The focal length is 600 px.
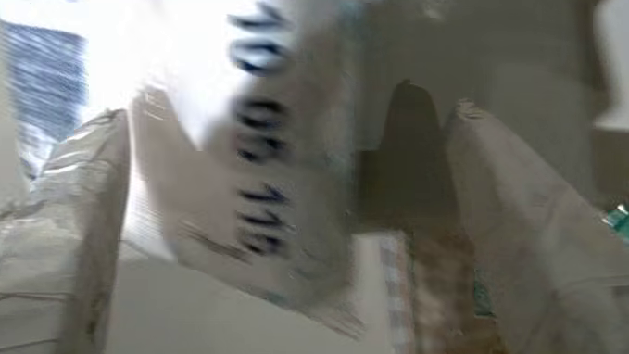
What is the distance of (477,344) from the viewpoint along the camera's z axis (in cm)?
37.6

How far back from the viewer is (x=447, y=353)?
388 mm

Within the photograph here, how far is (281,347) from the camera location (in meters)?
0.473

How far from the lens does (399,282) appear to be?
393 millimetres

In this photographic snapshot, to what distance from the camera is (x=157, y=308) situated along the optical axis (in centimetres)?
49.3

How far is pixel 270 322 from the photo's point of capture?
46.4cm

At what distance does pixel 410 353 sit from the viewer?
1.359 ft

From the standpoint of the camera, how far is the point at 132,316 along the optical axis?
19.95 inches

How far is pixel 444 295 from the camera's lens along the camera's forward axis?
0.373 m
